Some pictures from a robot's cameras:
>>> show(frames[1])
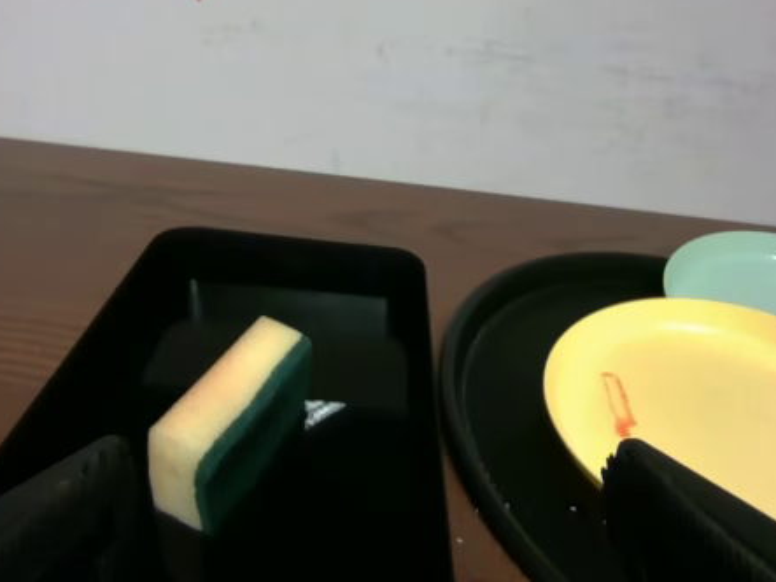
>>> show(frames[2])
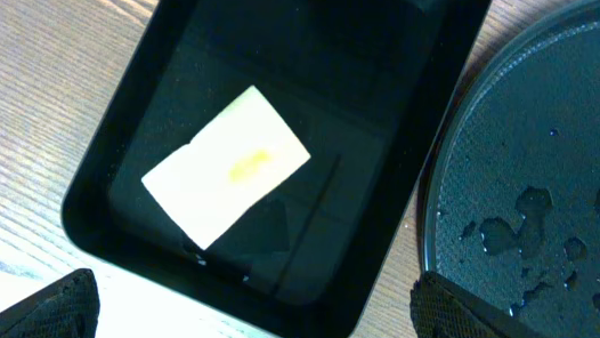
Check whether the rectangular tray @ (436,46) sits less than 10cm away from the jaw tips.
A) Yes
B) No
B) No
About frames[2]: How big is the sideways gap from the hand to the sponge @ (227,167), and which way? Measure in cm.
left by 1.7cm
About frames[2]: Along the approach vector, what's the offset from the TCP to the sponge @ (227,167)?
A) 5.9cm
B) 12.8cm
B) 12.8cm
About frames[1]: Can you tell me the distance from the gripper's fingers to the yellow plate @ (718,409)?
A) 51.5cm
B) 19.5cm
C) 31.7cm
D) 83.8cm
C) 31.7cm
